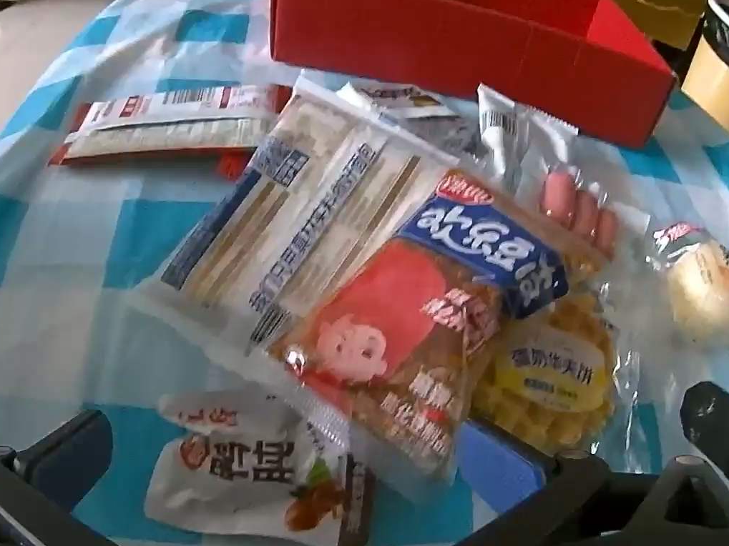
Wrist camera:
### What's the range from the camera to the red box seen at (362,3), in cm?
30.0 centimeters

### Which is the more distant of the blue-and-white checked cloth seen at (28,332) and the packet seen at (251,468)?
the blue-and-white checked cloth

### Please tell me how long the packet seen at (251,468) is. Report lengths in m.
0.083 meters

